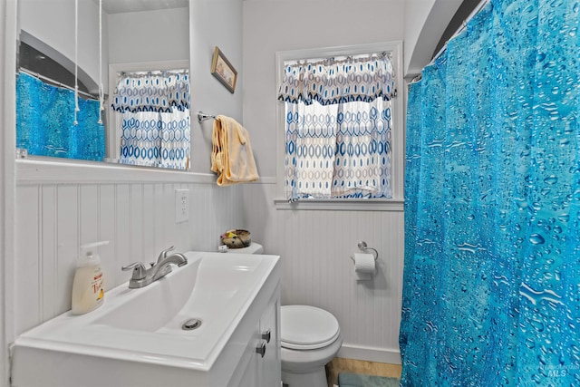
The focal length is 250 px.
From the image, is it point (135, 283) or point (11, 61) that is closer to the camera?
point (11, 61)

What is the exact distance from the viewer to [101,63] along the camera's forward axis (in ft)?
2.46

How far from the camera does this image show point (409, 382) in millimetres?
1359

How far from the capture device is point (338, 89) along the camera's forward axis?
173cm

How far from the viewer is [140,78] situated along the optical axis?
910mm

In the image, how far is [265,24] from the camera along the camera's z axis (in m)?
1.86

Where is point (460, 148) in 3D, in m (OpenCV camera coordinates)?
(0.64, -0.17, 0.94)

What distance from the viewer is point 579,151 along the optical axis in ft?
1.60

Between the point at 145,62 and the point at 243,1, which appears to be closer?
the point at 145,62

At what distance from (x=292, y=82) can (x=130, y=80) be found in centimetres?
115

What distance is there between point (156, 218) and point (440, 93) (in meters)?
1.32

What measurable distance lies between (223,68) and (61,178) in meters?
1.19

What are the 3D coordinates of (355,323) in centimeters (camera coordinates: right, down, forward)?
(46, 91, 175)

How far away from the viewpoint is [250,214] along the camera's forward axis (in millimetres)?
1887

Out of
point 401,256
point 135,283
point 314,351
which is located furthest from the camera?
point 401,256

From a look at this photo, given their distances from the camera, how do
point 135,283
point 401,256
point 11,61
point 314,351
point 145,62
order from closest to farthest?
point 11,61
point 135,283
point 145,62
point 314,351
point 401,256

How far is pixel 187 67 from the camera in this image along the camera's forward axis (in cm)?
116

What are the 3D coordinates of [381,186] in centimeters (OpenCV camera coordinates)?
(63, -5, 172)

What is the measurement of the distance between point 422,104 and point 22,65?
1.48 m

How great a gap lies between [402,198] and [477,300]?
36.9 inches

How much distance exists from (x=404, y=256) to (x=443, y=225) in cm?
61

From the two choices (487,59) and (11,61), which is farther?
(487,59)

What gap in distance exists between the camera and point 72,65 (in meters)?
0.66
